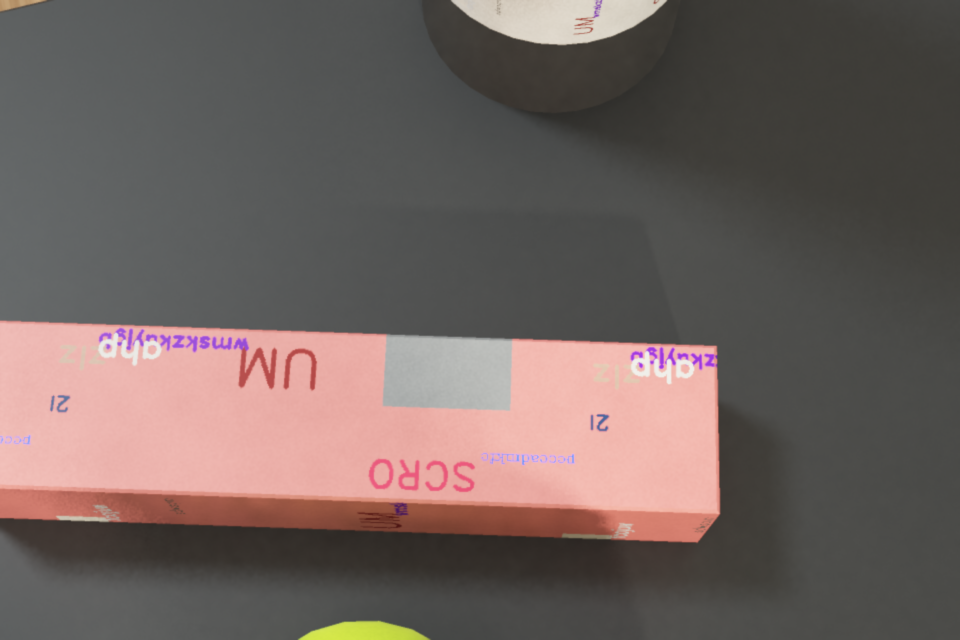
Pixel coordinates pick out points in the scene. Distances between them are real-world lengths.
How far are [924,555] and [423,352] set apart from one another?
143mm

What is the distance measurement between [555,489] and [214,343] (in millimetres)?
91

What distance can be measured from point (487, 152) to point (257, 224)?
0.069 meters

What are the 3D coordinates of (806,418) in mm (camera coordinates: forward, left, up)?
(410, -88, -27)

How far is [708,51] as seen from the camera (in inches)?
17.57

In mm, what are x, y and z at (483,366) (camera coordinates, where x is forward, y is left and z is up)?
(374, -1, -11)

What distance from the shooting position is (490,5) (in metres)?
0.392

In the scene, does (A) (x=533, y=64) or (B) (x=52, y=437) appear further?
(A) (x=533, y=64)

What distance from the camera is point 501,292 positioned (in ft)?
1.381

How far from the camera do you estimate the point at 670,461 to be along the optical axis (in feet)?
1.203

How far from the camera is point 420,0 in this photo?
45.1cm

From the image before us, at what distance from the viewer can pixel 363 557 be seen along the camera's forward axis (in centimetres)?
39.7

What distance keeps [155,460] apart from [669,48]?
194 mm

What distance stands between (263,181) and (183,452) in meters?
0.097

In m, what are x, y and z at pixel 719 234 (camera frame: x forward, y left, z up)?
(0.427, -0.068, 0.024)

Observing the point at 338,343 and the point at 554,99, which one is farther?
the point at 554,99

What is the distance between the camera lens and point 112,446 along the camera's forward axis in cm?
36.6

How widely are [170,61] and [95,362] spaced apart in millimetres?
111

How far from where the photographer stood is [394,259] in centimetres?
42.4

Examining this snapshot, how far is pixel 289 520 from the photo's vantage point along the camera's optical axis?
1.275ft

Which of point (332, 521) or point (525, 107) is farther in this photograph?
point (525, 107)
